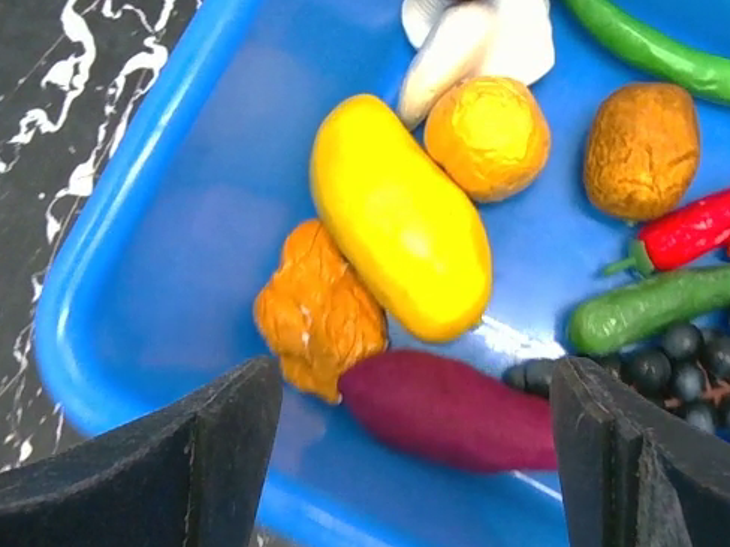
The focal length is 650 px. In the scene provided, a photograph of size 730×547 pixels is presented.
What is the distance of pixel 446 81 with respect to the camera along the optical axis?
1.015ft

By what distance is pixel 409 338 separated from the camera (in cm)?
32.0

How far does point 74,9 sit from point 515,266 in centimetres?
28.1

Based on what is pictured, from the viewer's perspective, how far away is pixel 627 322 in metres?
0.28

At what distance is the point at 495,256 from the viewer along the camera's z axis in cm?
32.7

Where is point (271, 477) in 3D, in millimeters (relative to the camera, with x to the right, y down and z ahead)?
(-29, 65, 209)

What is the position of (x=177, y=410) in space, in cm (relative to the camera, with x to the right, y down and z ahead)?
(-3.0, 2.3, 11.1)

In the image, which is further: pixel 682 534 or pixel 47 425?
pixel 47 425

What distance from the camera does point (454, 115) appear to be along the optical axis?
285 mm

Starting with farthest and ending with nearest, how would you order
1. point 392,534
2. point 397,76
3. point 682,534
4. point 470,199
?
1. point 397,76
2. point 470,199
3. point 392,534
4. point 682,534

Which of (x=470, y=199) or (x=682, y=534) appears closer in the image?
(x=682, y=534)

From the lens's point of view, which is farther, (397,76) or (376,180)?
(397,76)

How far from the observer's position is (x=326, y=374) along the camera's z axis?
30.8cm

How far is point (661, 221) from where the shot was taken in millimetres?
296

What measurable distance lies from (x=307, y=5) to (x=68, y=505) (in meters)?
0.23

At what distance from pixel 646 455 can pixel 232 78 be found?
20.4cm

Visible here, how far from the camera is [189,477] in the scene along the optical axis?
98 mm

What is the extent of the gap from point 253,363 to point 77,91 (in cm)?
29.7

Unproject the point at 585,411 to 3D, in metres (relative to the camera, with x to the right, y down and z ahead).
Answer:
(0.039, 0.024, 0.109)

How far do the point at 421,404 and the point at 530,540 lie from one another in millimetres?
70

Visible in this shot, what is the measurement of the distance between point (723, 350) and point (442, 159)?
15.3cm

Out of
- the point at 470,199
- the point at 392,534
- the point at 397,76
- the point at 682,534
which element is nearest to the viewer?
the point at 682,534

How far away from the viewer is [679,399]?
27.2cm
